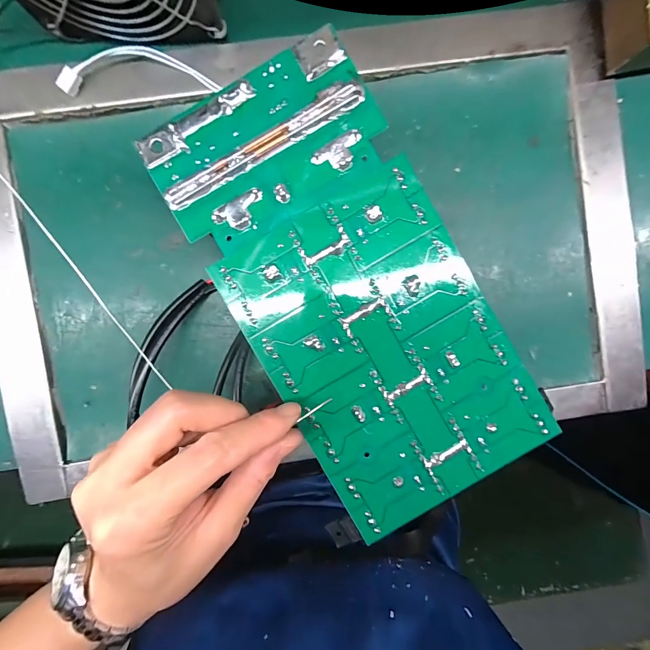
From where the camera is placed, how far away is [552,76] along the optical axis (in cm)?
23.9

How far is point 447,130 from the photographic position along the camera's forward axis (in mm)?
244

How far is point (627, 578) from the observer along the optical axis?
3.576ft

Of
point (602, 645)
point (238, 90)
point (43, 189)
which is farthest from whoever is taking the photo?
point (602, 645)

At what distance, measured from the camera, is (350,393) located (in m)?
0.189

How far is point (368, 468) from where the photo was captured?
19.0 cm

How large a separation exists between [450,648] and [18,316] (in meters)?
0.326

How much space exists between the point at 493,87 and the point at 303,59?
149mm

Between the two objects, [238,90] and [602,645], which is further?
[602,645]

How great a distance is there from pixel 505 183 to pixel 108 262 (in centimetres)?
29.3

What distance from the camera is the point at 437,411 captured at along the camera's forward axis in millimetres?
190

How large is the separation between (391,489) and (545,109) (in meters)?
0.283

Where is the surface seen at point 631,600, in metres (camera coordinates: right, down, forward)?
(0.976, 0.879, 1.067)

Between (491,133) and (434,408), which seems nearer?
(434,408)

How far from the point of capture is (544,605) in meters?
1.166

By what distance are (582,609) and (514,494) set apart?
44.0 cm

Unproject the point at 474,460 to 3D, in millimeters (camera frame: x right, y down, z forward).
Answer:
(85, 77, 189)

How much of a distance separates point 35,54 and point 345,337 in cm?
29.0

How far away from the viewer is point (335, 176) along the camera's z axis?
0.186 metres

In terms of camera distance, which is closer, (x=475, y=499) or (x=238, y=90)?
(x=238, y=90)

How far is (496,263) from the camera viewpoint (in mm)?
247

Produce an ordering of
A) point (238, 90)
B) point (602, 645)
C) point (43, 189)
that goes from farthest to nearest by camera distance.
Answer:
point (602, 645), point (43, 189), point (238, 90)

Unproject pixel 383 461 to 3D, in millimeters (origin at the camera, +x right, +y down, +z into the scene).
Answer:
(34, 78, 190)
